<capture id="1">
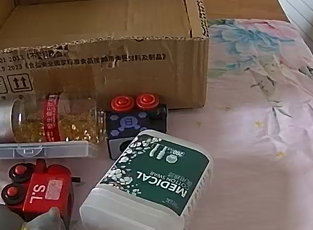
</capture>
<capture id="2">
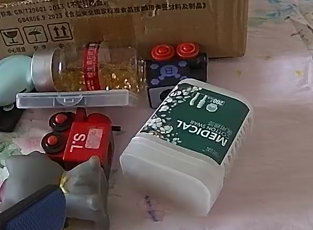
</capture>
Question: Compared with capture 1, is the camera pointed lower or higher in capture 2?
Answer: lower

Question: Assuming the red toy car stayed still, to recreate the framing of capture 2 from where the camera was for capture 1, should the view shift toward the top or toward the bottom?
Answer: toward the bottom

